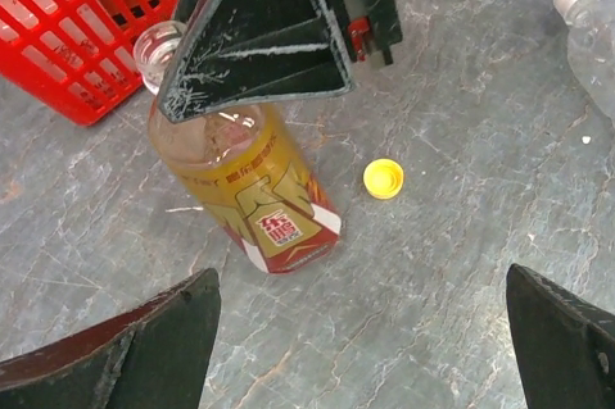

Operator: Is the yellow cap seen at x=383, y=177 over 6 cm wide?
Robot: No
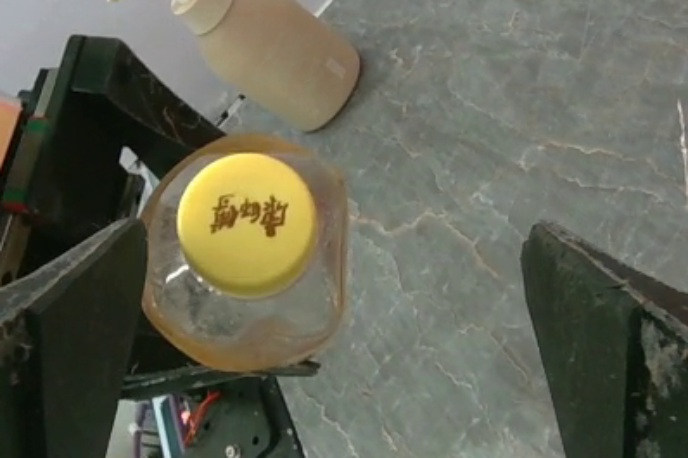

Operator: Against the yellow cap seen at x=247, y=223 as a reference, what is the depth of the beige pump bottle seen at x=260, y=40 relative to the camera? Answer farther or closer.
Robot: Farther
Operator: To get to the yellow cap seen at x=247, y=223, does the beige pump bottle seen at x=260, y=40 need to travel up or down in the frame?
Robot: Down
